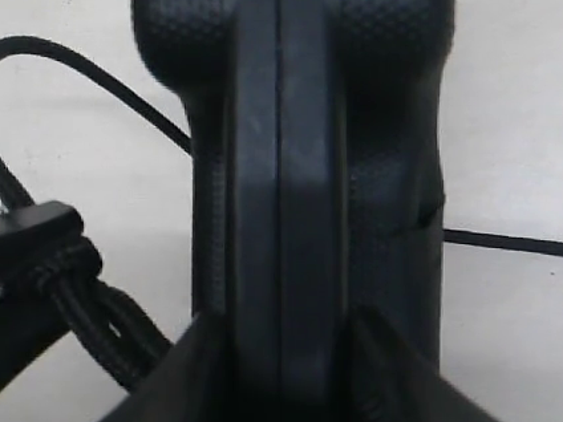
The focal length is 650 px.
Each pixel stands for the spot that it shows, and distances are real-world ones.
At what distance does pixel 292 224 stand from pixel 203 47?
0.035m

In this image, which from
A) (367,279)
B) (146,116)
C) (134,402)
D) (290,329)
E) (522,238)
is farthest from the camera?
(146,116)

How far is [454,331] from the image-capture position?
1.024ft

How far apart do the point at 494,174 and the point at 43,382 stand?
10.27 inches

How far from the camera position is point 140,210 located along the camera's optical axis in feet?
1.156

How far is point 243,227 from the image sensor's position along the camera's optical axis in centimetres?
10.6

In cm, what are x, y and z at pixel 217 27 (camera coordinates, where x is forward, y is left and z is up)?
(11.1, 1.1, 3.1)

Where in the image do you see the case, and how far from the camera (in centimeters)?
(290, 113), 10.7 centimeters

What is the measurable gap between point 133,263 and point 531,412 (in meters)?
0.208

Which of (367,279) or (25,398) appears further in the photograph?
(25,398)

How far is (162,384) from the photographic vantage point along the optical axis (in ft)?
0.289

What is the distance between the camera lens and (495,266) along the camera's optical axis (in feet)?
1.017

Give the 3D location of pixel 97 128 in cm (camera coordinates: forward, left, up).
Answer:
(36.2, 10.2, 4.6)

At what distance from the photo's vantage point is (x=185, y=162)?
1.144 feet

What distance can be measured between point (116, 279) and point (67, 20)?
0.150 m

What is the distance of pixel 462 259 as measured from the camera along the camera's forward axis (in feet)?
1.029

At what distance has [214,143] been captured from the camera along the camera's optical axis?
0.427 feet

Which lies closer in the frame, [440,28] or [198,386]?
[198,386]
